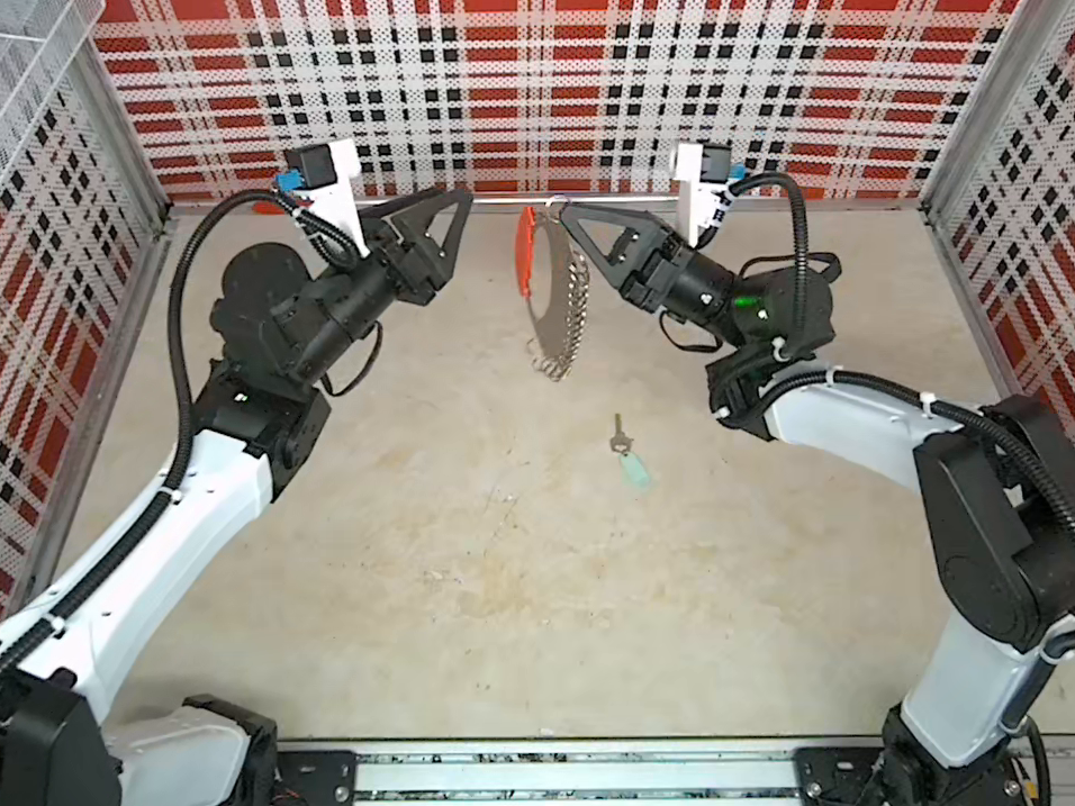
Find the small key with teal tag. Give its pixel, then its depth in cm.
(621, 442), 99.3 cm
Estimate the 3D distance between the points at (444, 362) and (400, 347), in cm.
6.1
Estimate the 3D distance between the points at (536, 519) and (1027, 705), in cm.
48.6
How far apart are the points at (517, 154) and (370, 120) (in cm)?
22.5
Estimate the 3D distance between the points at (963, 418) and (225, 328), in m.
0.483
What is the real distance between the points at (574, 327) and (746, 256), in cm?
15.8
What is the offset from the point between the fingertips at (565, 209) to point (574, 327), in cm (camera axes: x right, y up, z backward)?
0.9, -10.2, -1.9
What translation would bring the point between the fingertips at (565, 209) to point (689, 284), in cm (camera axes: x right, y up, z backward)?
10.5, -6.4, 0.8
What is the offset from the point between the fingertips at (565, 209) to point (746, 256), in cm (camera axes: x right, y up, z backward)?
15.2, -4.1, 0.8
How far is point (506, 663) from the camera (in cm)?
83.2
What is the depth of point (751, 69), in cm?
112.4
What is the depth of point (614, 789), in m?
0.759
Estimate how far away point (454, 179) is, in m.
1.286
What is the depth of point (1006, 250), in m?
1.117
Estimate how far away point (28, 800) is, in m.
0.397
